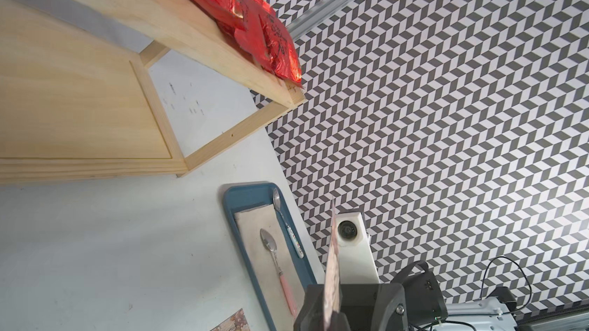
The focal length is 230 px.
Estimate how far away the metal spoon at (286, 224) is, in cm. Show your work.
Physical size ≈ 18.1 cm
Opposite edges: (273, 191), (300, 258)
Apparent size = √((300 - 273)² + (258 - 191)²) = 72 px
Distance from the camera = focal length × physical size / apparent size = 230 × 18.1 / 72 = 57.8 cm
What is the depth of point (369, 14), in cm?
65.6
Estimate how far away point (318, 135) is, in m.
0.73
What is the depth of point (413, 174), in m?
0.68
